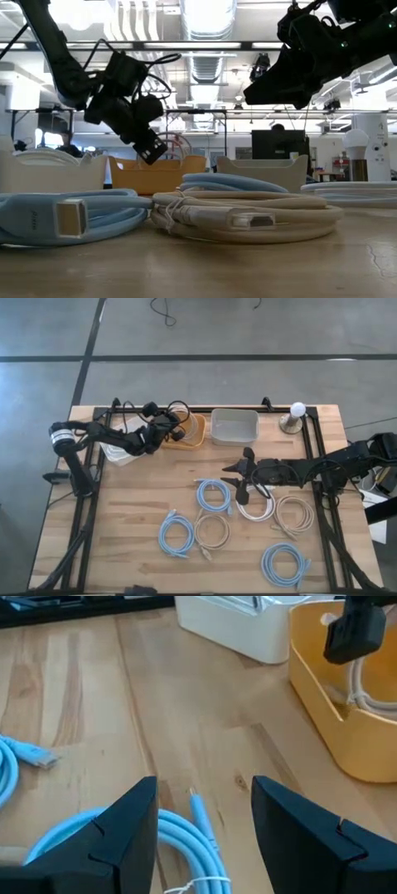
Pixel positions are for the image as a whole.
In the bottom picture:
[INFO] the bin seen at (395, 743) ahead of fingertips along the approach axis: 5 inches.
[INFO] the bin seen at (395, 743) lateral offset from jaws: Right by 6 inches.
